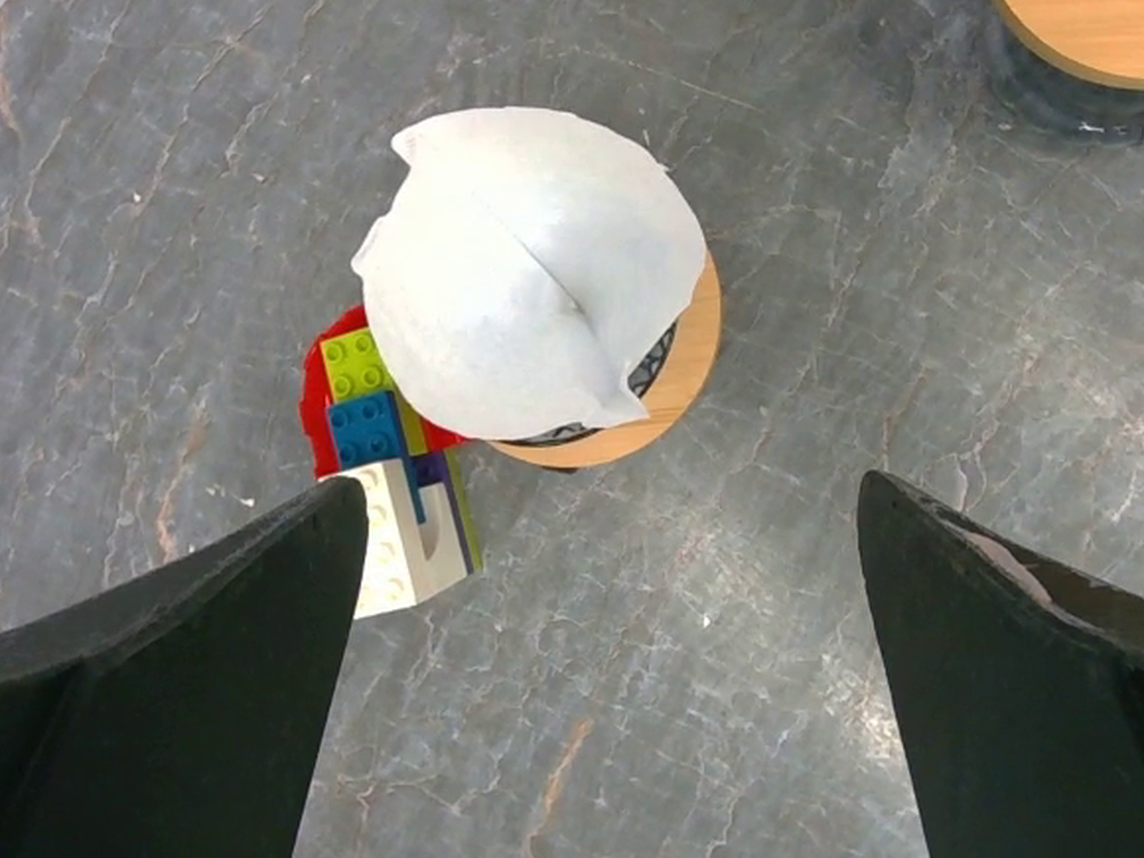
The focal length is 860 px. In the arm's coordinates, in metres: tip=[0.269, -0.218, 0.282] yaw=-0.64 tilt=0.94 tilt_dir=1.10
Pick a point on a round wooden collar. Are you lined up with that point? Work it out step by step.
Round wooden collar: at (1143, 24)
Spot straight below the gripper: (743, 447)
Gap right in the image ~ 0.142 m
Gap up in the image ~ 0.141 m
Image right, in the arm's axes = (cos(yaw), sin(yaw)) = (cos(-0.64), sin(-0.64)) = (0.802, -0.597)
Image up, in the arm's axes = (-sin(yaw), cos(yaw)) = (0.597, 0.802)
Move = gap right * image right + gap up * image up = 0.142 * (0.802, -0.597) + 0.141 * (0.597, 0.802) = (0.198, 0.028) m
Goal = tip + move = (0.269, -0.218) + (0.198, 0.028) = (0.467, -0.190) m
Length of the move = sqrt(0.198**2 + 0.028**2) = 0.200 m
Lined up (within 0.02 m)? 0.200 >= 0.02, so no
